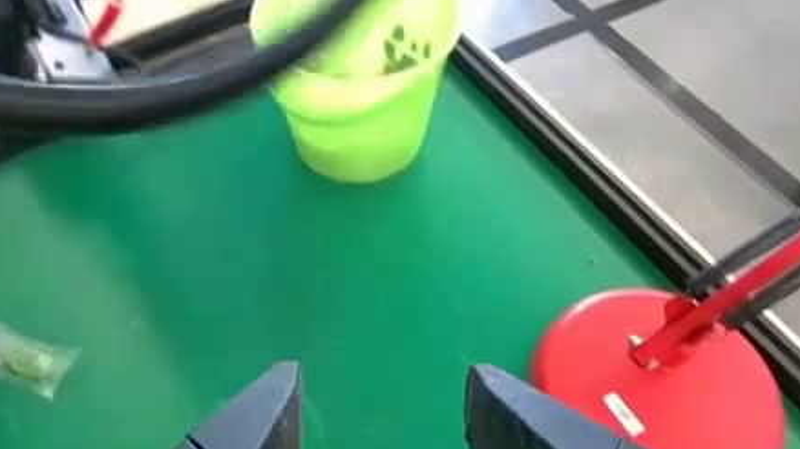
**Question:** How far forward of the tool tip is the lime-green cup located at (358, 114), along the tool axis? Use inches. Round it. Leave out the unit.
**Answer:** 13

